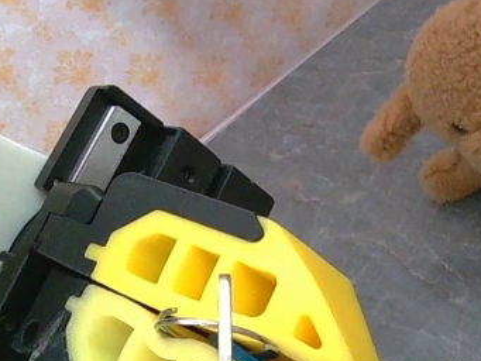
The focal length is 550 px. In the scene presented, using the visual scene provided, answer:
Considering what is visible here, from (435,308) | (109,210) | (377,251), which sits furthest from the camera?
(377,251)

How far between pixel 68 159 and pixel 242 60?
0.672 metres

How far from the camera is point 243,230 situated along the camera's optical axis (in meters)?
0.114

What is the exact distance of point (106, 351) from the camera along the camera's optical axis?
4.61 inches

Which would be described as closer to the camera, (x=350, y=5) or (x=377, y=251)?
(x=377, y=251)

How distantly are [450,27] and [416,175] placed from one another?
0.758 ft

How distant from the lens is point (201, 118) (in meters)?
0.821

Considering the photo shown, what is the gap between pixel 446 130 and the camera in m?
0.354

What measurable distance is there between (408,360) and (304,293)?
1.188 ft

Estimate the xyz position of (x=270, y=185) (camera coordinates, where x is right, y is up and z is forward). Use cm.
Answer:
(3.3, -0.6, 62.9)

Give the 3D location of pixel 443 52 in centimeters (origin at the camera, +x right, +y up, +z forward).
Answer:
(12.0, 7.5, 33.1)

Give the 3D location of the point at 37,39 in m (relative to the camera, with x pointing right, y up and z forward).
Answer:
(-0.245, 0.170, 0.670)

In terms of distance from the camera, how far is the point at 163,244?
0.404 ft

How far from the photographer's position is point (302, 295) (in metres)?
0.104

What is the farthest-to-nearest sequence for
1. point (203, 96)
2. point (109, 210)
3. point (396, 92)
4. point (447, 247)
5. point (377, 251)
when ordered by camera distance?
point (203, 96), point (377, 251), point (447, 247), point (396, 92), point (109, 210)

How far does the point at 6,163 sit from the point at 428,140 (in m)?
0.483

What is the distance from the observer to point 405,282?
0.469 meters

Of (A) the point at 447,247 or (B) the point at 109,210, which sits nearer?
(B) the point at 109,210

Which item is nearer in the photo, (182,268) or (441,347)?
(182,268)

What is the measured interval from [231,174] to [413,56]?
0.227 metres

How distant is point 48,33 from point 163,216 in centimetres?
61.8

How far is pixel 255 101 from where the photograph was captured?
2.490ft

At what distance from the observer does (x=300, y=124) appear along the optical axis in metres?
0.670
